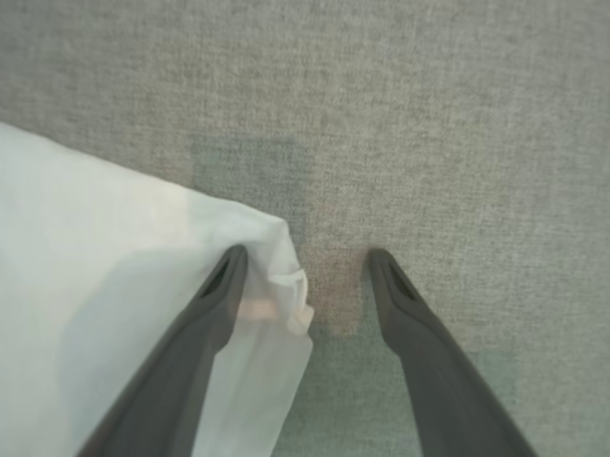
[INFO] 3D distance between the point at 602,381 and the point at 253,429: 14 centimeters.
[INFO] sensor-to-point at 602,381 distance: 12 centimeters.
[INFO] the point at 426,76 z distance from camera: 9 centimeters.
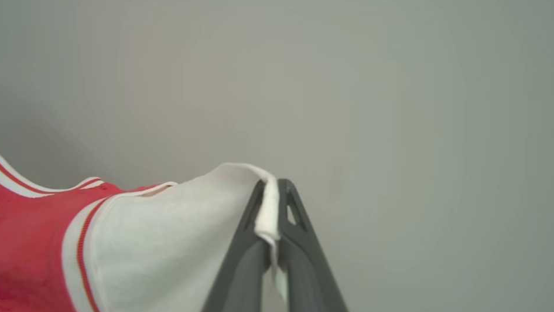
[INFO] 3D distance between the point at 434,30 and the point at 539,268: 27 centimeters.
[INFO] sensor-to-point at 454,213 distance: 30 centimeters.
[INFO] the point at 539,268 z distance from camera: 30 centimeters.
